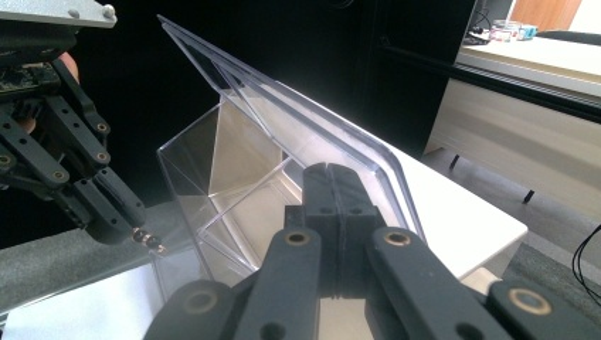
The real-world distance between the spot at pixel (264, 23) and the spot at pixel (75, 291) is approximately 0.953 meters.
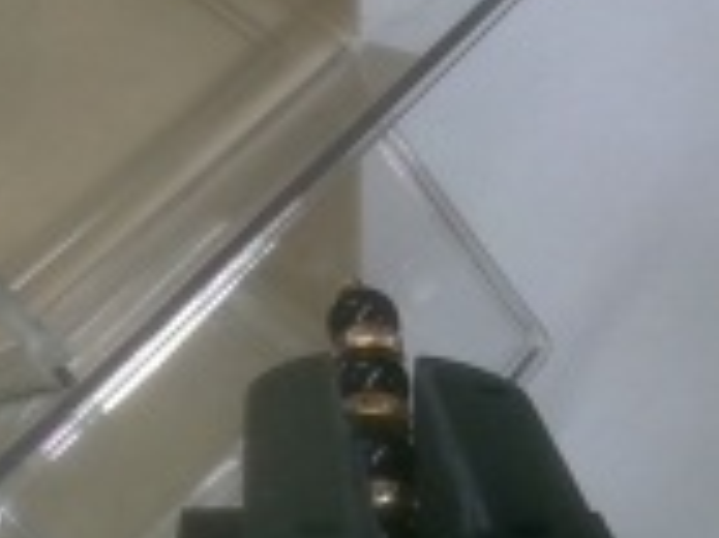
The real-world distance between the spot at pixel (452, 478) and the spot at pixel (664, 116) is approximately 0.385 meters.
